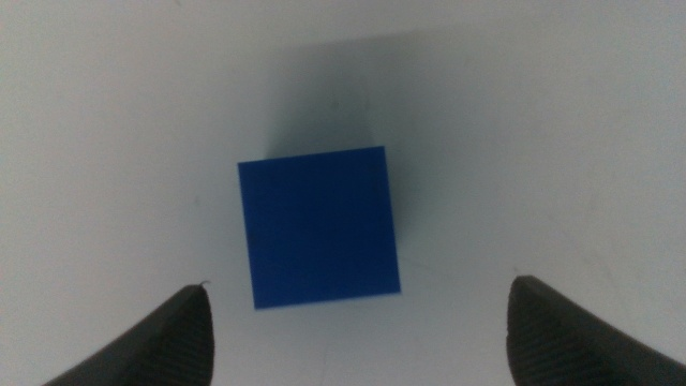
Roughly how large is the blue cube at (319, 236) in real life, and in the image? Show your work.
Real span ≈ 5.0 cm
Edges: (310, 154), (327, 300)
Span in the image = √((327 − 310)² + (300 − 154)²) = 147 px
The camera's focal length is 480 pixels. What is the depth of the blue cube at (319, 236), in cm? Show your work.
Distance = focal length × real span ÷ span in the image = 480 × 5.0 ÷ 147 = 16.3 cm
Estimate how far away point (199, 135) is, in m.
0.217
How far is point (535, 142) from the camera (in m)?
0.216
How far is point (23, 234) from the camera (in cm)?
21.9
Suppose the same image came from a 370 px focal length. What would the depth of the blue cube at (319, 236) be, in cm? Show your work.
Distance = focal length × real span ÷ span in the image = 370 × 5.0 ÷ 147 = 12.6 cm
